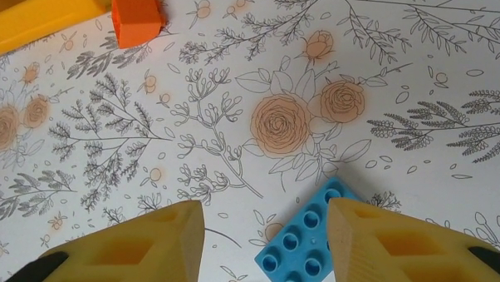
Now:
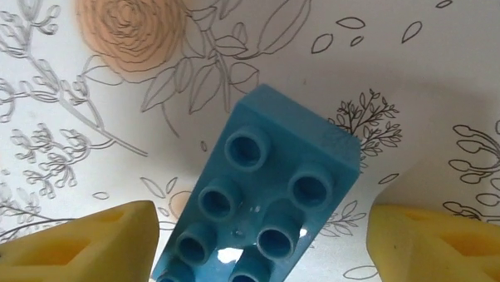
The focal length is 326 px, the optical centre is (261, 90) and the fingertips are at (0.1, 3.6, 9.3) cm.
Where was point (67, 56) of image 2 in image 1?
[237, 134]
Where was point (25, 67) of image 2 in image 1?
[209, 133]
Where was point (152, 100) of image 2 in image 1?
[277, 169]
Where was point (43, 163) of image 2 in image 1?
[193, 187]
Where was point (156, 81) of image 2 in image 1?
[282, 160]
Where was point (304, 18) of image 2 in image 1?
[365, 151]
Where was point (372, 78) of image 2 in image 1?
[391, 186]
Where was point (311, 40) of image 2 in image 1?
[366, 161]
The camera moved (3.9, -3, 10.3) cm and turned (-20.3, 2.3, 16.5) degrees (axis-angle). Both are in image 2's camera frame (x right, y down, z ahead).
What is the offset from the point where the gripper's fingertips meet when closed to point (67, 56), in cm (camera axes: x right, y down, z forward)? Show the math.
In image 1: (237, 134)
Lens distortion: small
Corrected for the turn = (237, 134) rotated by (20.3, -2.3, -16.5) degrees = (220, 26)
Shift in x = 220 - 67 = 153 px
Pixels from centre = 220 - 261 = -41 px
Depth = (focal length * move right - pixels from centre * move ahead) / shift = (326 * 3.9 - (-41) * 10.3) / 153 = (1271.4 - (-422.3)) / 153 = 1693.7 / 153 = 11.1 cm
Right of the camera = (x - centre x) * depth / focal length = (67 - 261) * 11.1 / 326 = -6.6 cm
Down from the camera = (y - centre y) * depth / focal length = (56 - 90) * 11.1 / 326 = -1.2 cm
From the fingertips = (right, down, depth) - fingertips = (-6.6, -1.2, 11.1) - (0.1, 3.6, 9.3) = (-6.7, -4.8, 1.8) cm
Would the fingertips close on that exact spot? no
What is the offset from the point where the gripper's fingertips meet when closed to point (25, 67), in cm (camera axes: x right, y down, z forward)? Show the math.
In image 1: (209, 133)
Lens distortion: small
Corrected for the turn = (209, 133) rotated by (20.3, -2.3, -16.5) degrees = (193, 33)
Shift in x = 193 - 25 = 168 px
Pixels from centre = 193 - 261 = -68 px
Depth = (focal length * move right - pixels from centre * move ahead) / shift = (326 * 3.9 - (-68) * 10.3) / 168 = (1271.4 - (-700.4)) / 168 = 1971.8 / 168 = 11.7 cm
Right of the camera = (x - centre x) * depth / focal length = (25 - 261) * 11.7 / 326 = -8.5 cm
Down from the camera = (y - centre y) * depth / focal length = (67 - 90) * 11.7 / 326 = -0.8 cm
From the fingertips = (right, down, depth) - fingertips = (-8.5, -0.8, 11.7) - (0.1, 3.6, 9.3) = (-8.6, -4.4, 2.4) cm
Would the fingertips close on that exact spot? no
